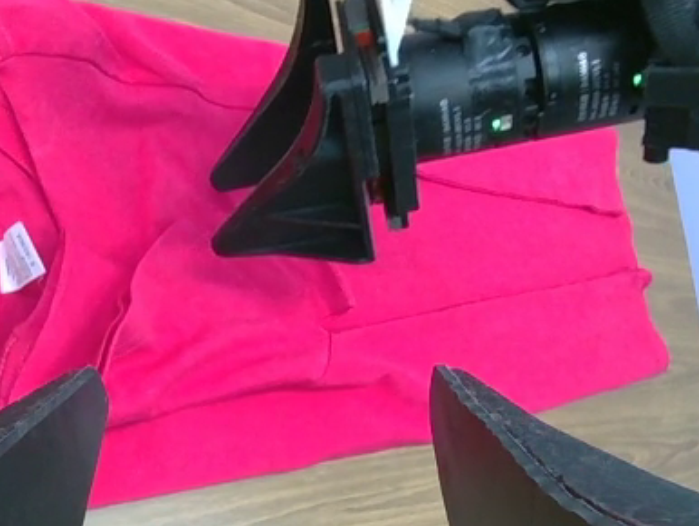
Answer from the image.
The small white label is the target; the vertical direction the red fabric located at (78, 120) needs to travel in the image is down.
To line up with the gripper, the red fabric located at (78, 120) should be shifted sideways, as seen in the image, to the right.
The direction the small white label must move sideways to be horizontally centred in the image is right.
